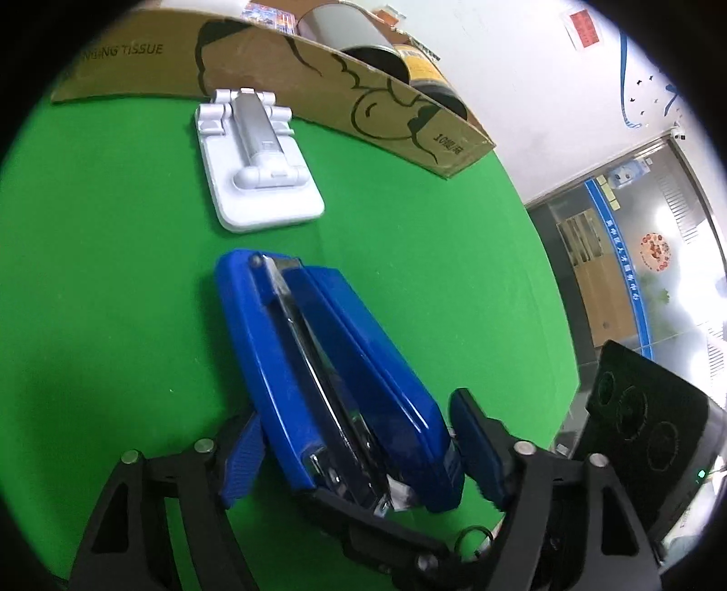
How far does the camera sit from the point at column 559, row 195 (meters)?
1.854 m
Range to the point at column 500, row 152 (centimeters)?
136.2 cm
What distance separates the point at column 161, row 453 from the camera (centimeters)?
9.1 cm
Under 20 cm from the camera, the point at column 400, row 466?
Yes
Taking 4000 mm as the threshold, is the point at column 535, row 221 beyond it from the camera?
No
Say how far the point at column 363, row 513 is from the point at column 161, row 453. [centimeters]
9.4 cm
